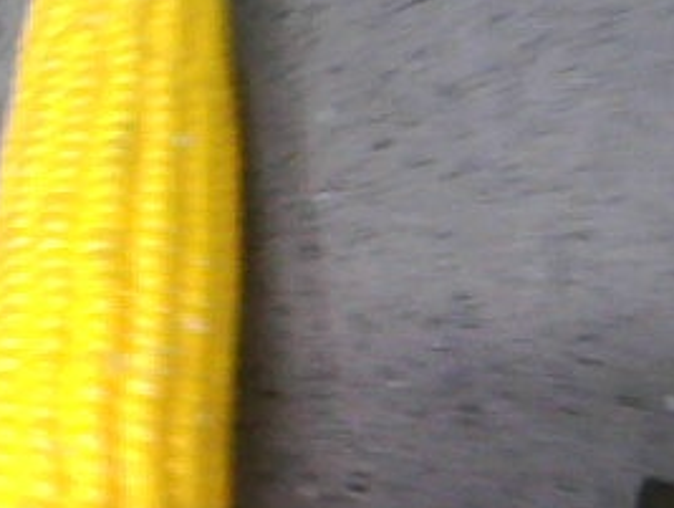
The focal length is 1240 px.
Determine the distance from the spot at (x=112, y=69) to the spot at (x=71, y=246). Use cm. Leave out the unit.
3.7
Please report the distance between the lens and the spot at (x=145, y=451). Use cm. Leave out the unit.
19.9
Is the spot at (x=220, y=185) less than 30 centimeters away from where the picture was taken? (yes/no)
Yes
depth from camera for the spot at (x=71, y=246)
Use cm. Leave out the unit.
21.1
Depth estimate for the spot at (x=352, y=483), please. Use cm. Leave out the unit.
24.2
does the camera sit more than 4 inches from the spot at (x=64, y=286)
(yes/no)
Yes
